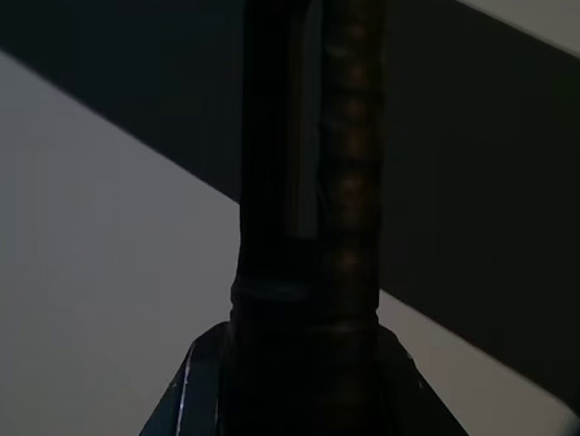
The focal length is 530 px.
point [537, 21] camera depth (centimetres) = 37.2
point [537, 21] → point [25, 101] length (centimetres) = 37.3
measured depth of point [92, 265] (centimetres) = 36.0
